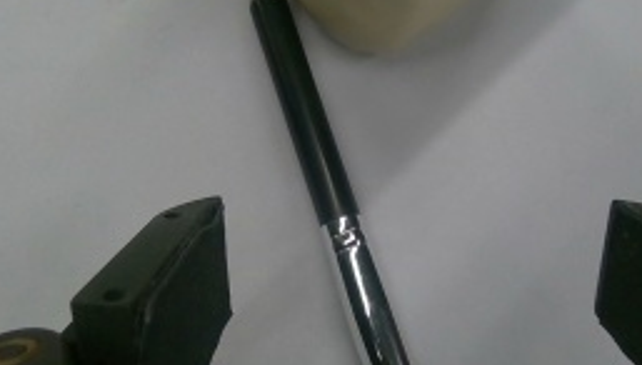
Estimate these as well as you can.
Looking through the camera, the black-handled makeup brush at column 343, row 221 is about 15.2 centimeters away.
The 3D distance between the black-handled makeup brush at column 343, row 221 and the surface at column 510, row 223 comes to 5.4 centimeters.
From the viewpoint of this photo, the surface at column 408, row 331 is 15.5 centimeters away.
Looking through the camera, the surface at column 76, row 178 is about 16.3 centimeters away.
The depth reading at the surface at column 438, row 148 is 17.0 centimeters.
